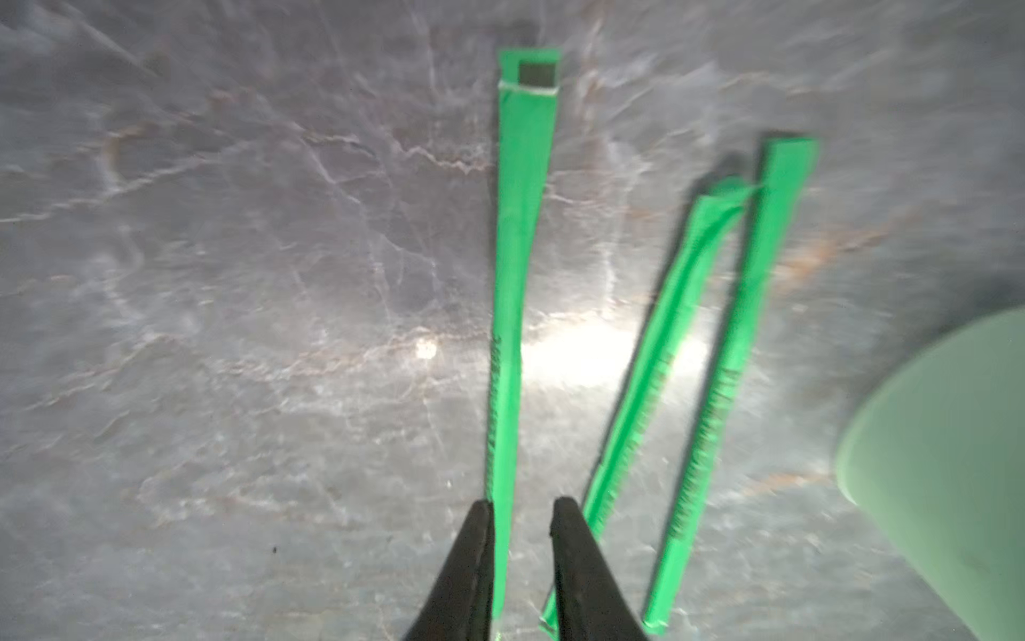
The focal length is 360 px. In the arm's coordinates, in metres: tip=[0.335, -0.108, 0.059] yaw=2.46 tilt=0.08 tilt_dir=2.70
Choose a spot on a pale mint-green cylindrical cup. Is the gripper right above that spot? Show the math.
Pale mint-green cylindrical cup: pixel (930, 457)
Where the gripper would land: (508, 414)
Offset right in the picture: about 0.140 m
Offset up in the picture: about -0.005 m
Picture right, in the arm's axes = (cos(yaw), sin(yaw)) = (cos(2.46), sin(2.46)) = (-0.777, 0.630)
Picture up, in the arm's axes = (-sin(yaw), cos(yaw)) = (-0.630, -0.777)
Move = offset right * picture right + offset up * picture up = 0.140 * (-0.777, 0.630) + (-0.005) * (-0.630, -0.777) = (-0.106, 0.092) m
New position = tip + move = (0.335, -0.108) + (-0.106, 0.092) = (0.229, -0.016) m
Distance to move = sqrt((-0.106)^2 + 0.092^2) = 0.140 m
Lined up (within 0.02 m)? 0.140 >= 0.02, so no
